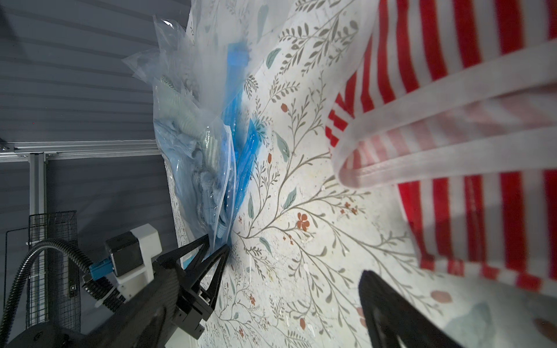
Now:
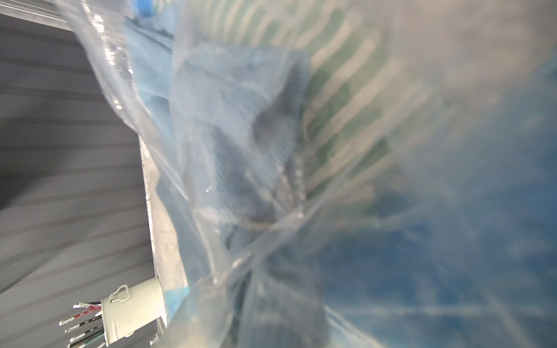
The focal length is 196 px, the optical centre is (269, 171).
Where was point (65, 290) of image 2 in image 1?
hidden
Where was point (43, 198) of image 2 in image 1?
hidden
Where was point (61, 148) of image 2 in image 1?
[126, 226]
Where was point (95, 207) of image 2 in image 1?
hidden
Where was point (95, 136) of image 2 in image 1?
[145, 215]
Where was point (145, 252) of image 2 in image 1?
hidden
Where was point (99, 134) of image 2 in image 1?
[147, 214]
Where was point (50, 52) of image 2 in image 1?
[122, 171]
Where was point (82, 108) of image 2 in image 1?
[138, 199]
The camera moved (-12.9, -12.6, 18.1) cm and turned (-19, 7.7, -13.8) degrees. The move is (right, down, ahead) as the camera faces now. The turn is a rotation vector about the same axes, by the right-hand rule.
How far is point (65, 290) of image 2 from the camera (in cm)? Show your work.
Match in image 1: hidden, so can't triangulate
Depth by eye ≈ 48.2 cm
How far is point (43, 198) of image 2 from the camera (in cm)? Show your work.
Match in image 1: hidden, so can't triangulate
Depth by eye ≈ 44.9 cm
